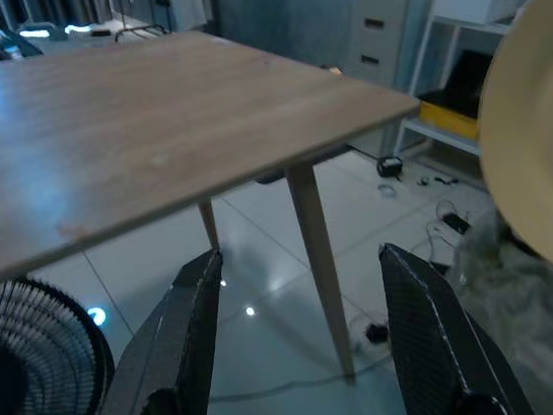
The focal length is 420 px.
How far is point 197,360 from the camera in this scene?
0.244 ft

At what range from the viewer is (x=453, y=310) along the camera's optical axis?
7.9 cm

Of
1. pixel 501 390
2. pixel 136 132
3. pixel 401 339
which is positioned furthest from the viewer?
pixel 136 132

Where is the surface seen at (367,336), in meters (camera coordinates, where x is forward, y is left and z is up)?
(1.101, -0.242, -0.341)

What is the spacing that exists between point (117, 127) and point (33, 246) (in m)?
0.232

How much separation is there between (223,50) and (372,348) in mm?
825

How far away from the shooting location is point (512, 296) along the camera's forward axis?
726 millimetres

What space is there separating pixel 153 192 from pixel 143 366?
348 millimetres

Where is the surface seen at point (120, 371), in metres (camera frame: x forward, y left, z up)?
(0.070, 0.027, -0.028)

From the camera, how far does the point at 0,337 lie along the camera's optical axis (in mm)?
581

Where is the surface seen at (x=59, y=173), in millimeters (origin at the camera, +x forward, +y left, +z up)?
(433, 230, 37)

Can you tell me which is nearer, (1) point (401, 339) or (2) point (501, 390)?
(2) point (501, 390)

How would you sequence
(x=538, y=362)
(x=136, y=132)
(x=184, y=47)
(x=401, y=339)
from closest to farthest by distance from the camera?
(x=401, y=339), (x=136, y=132), (x=538, y=362), (x=184, y=47)

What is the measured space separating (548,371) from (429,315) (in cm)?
72.0

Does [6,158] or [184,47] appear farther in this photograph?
[184,47]

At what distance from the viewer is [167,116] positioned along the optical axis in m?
0.554

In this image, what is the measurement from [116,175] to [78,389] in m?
0.346

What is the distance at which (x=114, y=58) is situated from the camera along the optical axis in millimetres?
806

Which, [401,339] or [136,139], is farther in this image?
[136,139]

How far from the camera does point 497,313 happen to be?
0.719 meters

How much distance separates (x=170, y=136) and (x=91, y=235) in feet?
0.623

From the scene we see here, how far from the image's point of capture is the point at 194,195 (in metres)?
0.399

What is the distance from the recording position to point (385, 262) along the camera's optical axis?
106mm
